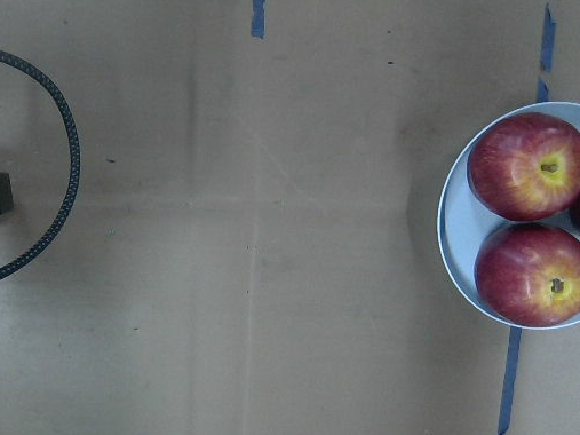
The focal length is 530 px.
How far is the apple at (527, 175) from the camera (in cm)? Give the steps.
True span: about 7.7 cm
Edge pixels: (527, 112), (527, 220)
Span in the image = 220 - 112 = 108 px
Distance = focal length * true span / span in the image = 530 * 7.7 / 108 = 37.8 cm
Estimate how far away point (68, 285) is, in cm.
44.3
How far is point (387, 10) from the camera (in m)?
0.417
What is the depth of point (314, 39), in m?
0.419
